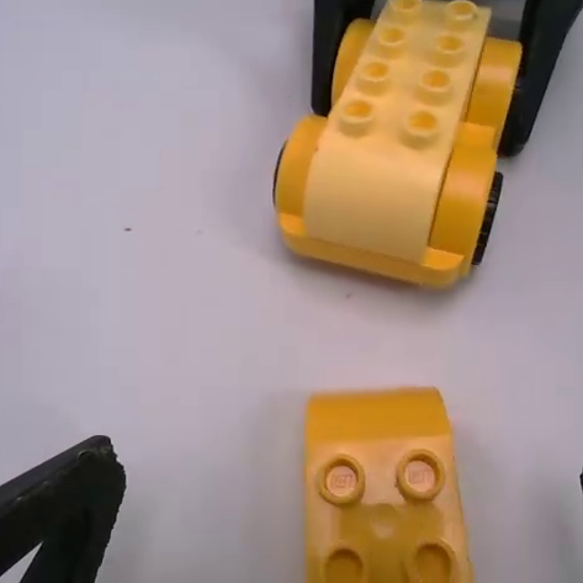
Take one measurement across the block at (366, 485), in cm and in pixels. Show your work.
Physical size ≈ 3.1 cm
Edges: (305, 486), (458, 484)
Size in the image = √((458 − 305)² + (486 − 484)²) = 153 px
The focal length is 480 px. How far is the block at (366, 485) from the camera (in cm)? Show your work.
Distance = focal length × physical size / size in the image = 480 × 3.1 / 153 = 9.7 cm
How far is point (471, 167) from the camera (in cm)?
11.8
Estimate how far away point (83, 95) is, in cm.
18.6
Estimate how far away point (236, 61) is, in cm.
19.5
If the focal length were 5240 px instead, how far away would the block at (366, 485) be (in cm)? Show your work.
Distance = focal length × physical size / size in the image = 5240 × 3.1 / 153 = 106.2 cm
